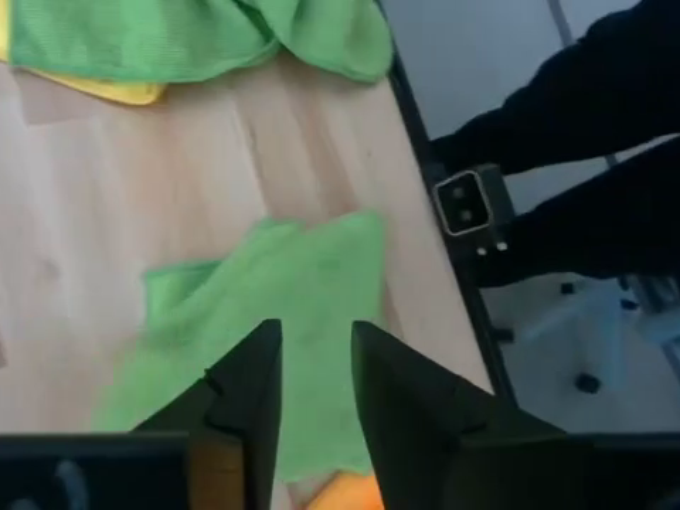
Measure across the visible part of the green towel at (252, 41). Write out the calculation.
Real span ≈ 27.2 cm
Endpoints: (10, 41), (390, 41)
Span in pixels = 390 - 10 = 380 px
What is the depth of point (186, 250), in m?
0.296
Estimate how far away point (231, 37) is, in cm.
31.8
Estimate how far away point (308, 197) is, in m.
0.334
